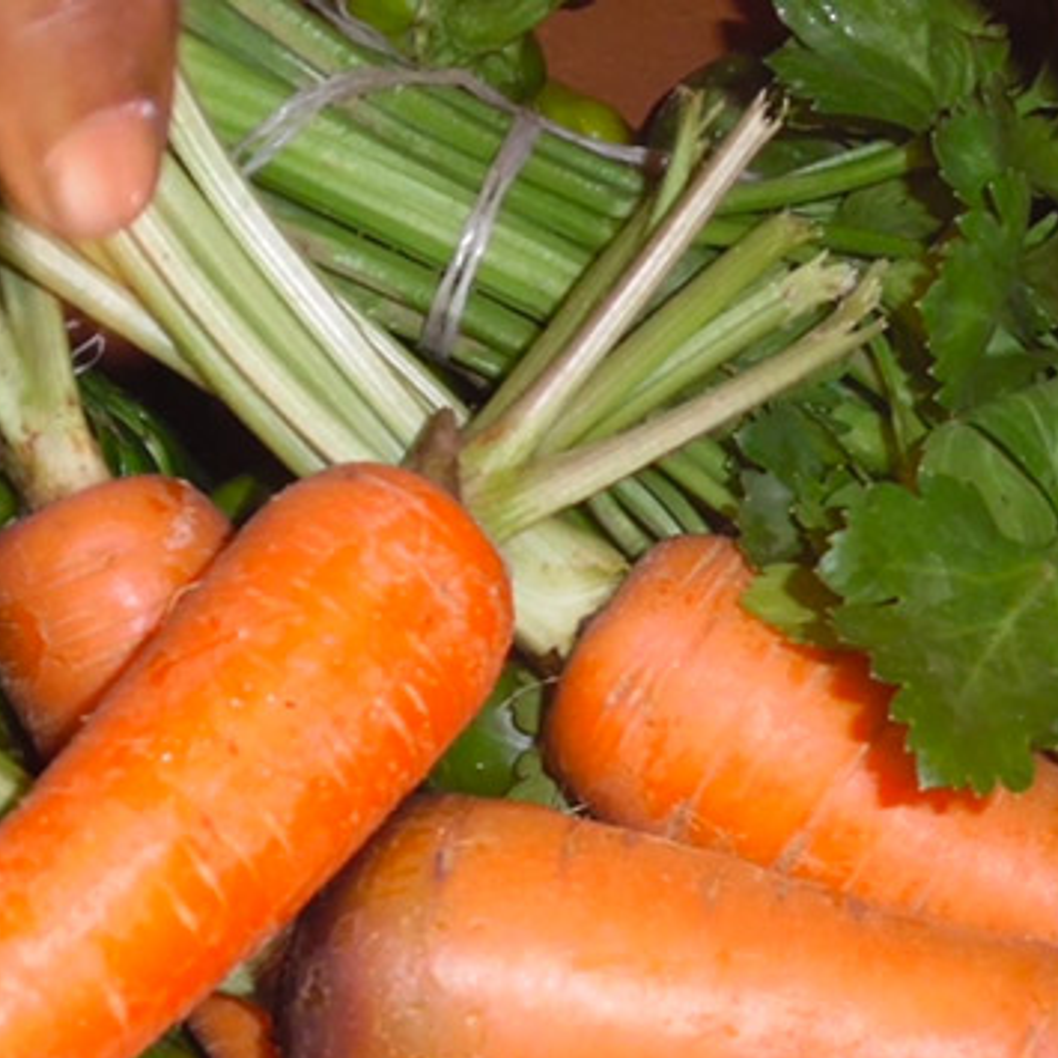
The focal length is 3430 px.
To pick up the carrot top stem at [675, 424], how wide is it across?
5 millimeters

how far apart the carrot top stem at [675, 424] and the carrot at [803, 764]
56 millimeters

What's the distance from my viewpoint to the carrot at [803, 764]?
533 millimeters

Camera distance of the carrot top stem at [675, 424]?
530 millimeters

